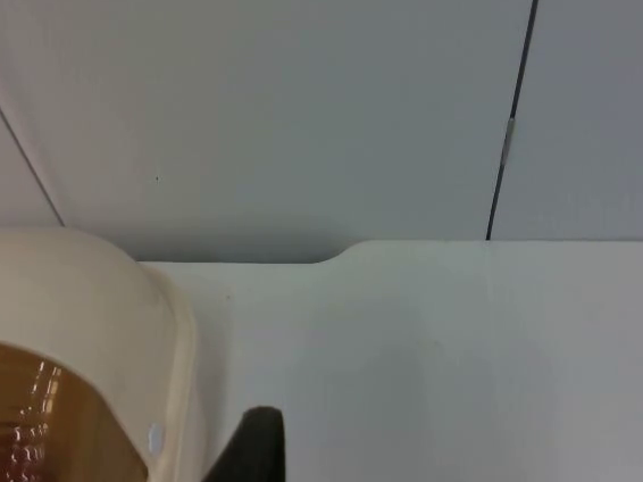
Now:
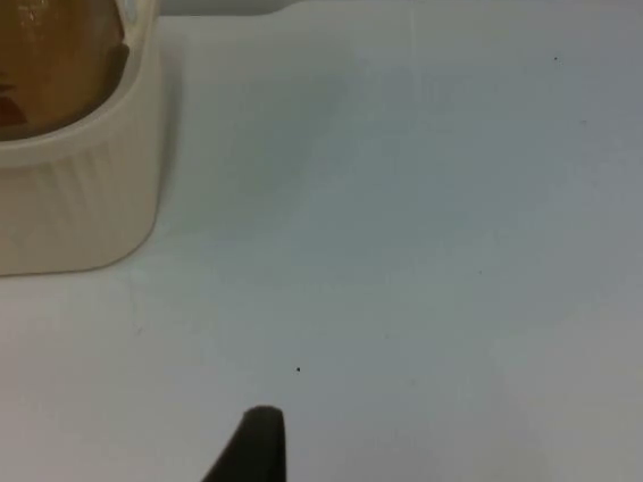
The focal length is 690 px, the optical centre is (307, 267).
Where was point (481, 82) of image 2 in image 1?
[575, 386]
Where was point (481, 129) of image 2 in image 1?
[577, 470]
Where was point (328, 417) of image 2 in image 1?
out of view
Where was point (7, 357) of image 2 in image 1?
out of view
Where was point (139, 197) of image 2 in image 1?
out of view
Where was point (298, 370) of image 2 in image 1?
out of view
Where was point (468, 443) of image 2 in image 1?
out of view
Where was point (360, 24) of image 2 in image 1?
[429, 279]
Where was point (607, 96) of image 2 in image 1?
out of view
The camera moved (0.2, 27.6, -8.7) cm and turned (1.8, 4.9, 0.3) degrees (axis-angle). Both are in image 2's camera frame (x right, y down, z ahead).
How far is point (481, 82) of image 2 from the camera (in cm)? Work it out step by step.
Same point in image 1: (575, 386)
Lens distortion: small
Corrected for the turn = (575, 386) rotated by (-1.8, -4.9, -0.3) degrees = (511, 403)
Shift in y = 403 - 82 = 321 px
Pixels from centre = 403 - 267 = 136 px
Depth = (focal length * move down - pixels from centre * move ahead) / shift = (690 * 27.6 - 136 * (-8.7)) / 321 = (19044 - (-1183.2)) / 321 = 20227.2 / 321 = 63.0 cm
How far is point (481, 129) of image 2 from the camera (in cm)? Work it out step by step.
Same point in image 1: (577, 470)
Lens distortion: small
Corrected for the turn = (577, 470) rotated by (-1.8, -4.9, -0.3) degrees = (514, 486)
Shift in y = 486 - 129 = 357 px
Pixels from centre = 486 - 267 = 219 px
Depth = (focal length * move down - pixels from centre * move ahead) / shift = (690 * 27.6 - 219 * (-8.7)) / 357 = (19044 - (-1905.3)) / 357 = 20949.3 / 357 = 58.7 cm
